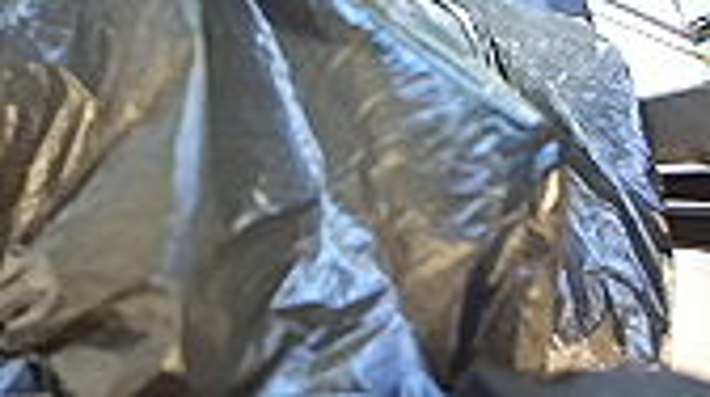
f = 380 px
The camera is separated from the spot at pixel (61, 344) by 90 millimetres.
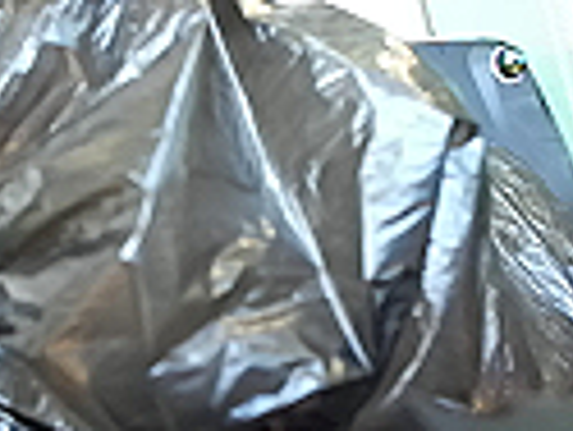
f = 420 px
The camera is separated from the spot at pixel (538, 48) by 719 millimetres.
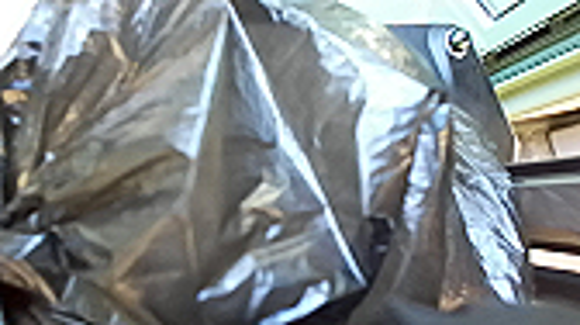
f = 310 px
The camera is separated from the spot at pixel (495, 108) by 595 millimetres.
